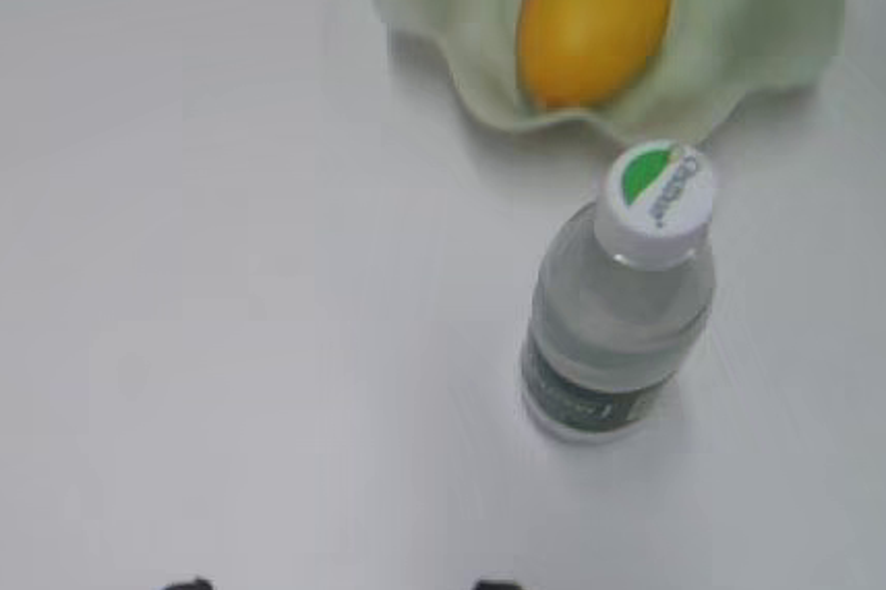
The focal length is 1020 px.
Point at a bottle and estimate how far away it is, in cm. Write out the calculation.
Location: (617, 299)
Edges: (539, 273), (712, 307)
Size in the image = √((712 − 539)² + (307 − 273)²) = 176 px
Physical size ≈ 5.6 cm
Distance = focal length × physical size / size in the image = 1020 × 5.6 / 176 = 32.5 cm
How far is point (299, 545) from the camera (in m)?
0.441
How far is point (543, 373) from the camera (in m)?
0.389
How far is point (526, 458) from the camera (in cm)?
44.2
